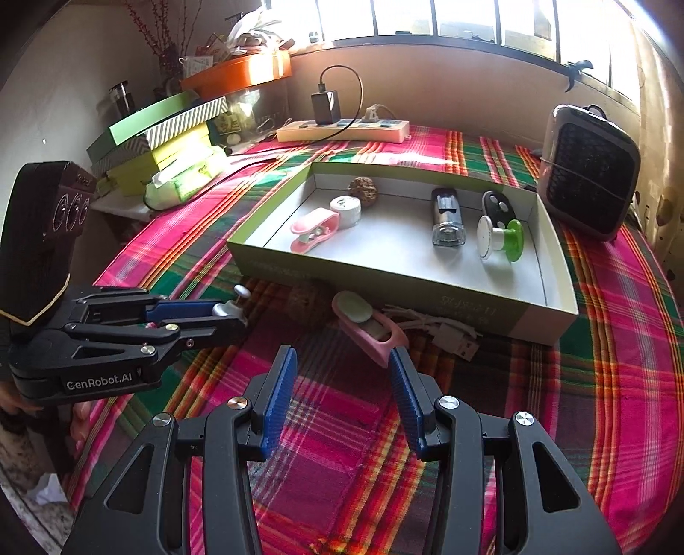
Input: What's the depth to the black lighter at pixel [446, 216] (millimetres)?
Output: I'd estimate 193 millimetres.
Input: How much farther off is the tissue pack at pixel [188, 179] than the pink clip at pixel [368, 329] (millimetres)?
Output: It's 189 millimetres deeper.
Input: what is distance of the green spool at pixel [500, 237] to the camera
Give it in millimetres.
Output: It's roughly 164 millimetres from the lens.
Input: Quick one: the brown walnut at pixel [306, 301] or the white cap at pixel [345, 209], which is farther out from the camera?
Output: The white cap lies farther out.
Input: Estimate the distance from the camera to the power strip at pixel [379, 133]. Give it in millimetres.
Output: Roughly 385 millimetres from the viewpoint.
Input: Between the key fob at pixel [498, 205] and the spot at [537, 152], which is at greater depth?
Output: The spot at [537, 152] is farther.
